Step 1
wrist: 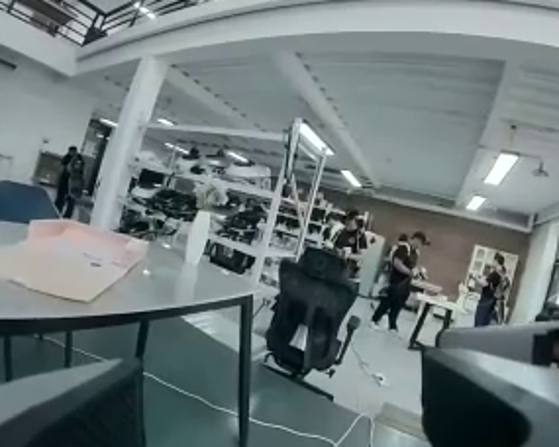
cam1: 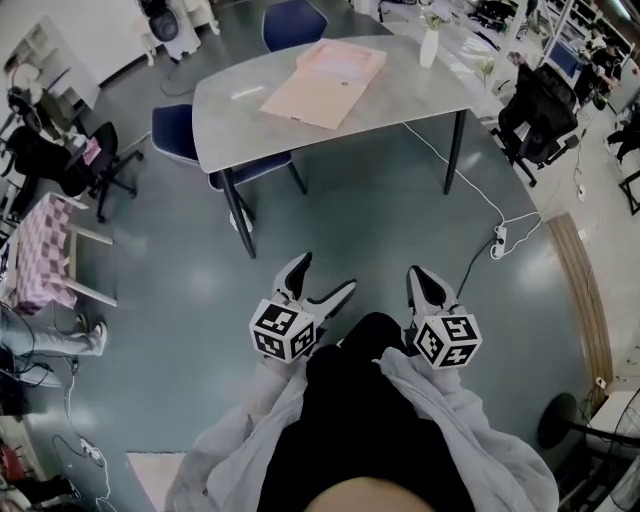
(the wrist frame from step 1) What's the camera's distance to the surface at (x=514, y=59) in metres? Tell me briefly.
1.44 metres from the camera.
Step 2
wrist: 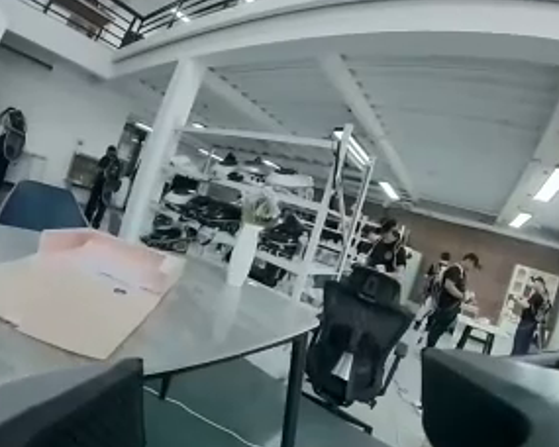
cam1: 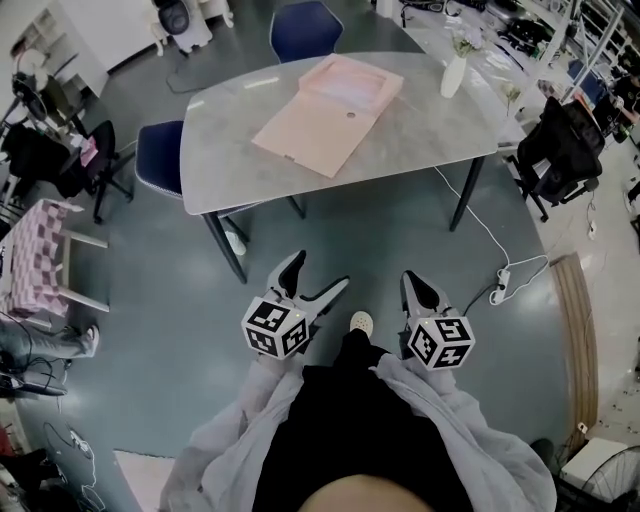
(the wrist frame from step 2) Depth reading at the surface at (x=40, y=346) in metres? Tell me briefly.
0.31 metres.
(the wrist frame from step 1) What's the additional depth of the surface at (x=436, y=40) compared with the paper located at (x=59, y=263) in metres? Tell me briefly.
0.94 metres more distance.
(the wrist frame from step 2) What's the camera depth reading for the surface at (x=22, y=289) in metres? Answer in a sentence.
The surface at (x=22, y=289) sits about 0.41 metres away.
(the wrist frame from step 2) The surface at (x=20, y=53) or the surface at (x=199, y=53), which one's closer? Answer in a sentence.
That would be the surface at (x=199, y=53).
